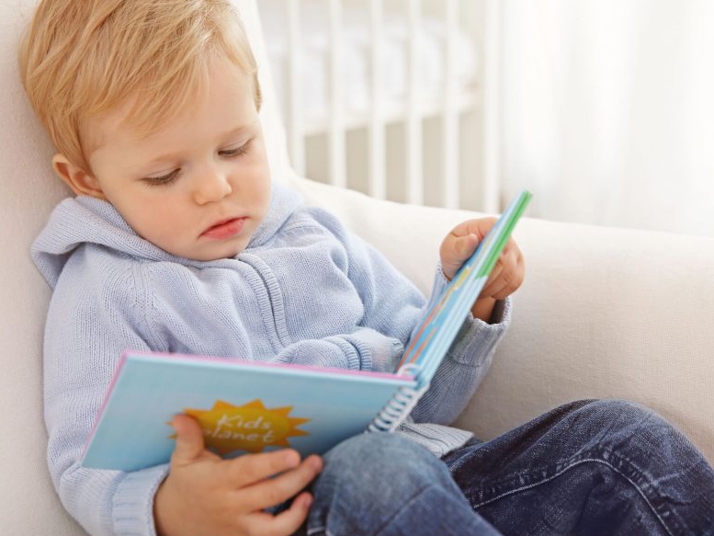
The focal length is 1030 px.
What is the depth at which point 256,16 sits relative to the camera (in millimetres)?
1130

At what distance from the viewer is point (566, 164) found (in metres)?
2.12

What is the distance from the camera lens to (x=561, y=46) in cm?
208

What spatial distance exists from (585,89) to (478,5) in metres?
0.27

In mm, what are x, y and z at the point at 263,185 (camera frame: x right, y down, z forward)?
(-81, -71, 890)

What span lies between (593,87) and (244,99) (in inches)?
52.4

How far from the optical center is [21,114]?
2.90ft

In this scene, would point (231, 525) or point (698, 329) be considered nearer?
point (231, 525)

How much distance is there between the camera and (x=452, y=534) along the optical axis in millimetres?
655

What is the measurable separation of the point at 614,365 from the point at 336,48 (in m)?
1.00

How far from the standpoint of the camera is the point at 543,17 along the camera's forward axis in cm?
213

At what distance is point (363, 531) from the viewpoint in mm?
665

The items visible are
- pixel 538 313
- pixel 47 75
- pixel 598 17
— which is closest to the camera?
pixel 47 75

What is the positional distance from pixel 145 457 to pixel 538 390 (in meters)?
0.40

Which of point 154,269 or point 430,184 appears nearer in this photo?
point 154,269

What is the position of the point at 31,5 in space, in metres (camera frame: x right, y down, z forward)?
(-0.28, -0.23, 0.90)

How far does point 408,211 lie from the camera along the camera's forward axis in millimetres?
1097

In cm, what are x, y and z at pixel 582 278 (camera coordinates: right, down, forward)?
(21, 1, 97)

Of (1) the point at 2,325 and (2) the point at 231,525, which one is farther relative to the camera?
(1) the point at 2,325

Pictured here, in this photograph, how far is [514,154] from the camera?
7.53 ft

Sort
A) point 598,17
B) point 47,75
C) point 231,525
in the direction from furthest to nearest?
point 598,17
point 47,75
point 231,525

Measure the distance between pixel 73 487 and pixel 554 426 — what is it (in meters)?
0.39

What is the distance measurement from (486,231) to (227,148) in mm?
238
